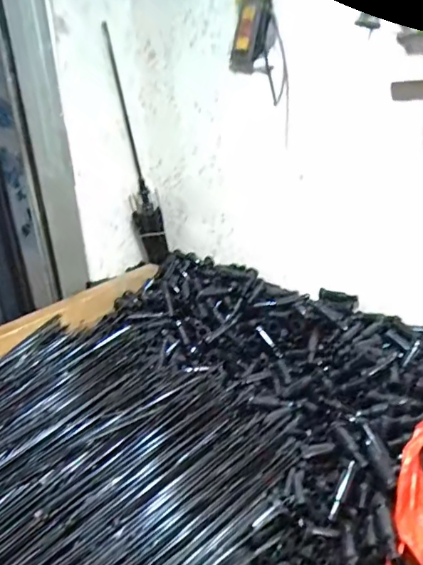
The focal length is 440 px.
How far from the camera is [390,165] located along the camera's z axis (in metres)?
0.672

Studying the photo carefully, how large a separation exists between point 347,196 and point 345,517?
479mm

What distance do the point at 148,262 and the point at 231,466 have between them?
0.570 meters

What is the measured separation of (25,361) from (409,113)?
67.8 cm

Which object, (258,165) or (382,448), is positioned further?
(258,165)

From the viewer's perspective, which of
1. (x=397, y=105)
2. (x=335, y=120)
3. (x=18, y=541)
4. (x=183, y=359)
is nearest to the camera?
(x=18, y=541)

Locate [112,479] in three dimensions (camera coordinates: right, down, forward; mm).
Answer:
(-112, 223, 502)

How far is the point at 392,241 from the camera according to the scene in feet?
2.349

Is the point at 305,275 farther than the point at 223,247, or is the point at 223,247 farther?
the point at 223,247

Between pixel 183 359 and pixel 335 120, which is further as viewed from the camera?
pixel 183 359

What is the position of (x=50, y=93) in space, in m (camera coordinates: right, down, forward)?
(-0.258, -0.303, 0.712)

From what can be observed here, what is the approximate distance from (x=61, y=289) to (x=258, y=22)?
1.918ft

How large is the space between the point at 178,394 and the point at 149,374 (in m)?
0.077

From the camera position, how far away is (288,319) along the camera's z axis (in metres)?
0.798

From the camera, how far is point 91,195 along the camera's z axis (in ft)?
2.742

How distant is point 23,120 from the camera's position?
701 mm

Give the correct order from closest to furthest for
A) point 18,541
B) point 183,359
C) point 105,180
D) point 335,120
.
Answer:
1. point 18,541
2. point 335,120
3. point 183,359
4. point 105,180

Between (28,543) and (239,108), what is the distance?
0.698 m

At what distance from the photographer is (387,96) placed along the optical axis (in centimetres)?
63.0

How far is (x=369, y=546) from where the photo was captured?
0.436 meters

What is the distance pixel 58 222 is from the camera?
2.642ft

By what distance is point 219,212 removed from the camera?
0.904 meters

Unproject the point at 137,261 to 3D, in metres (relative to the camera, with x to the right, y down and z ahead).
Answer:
(-0.173, -0.049, 1.032)
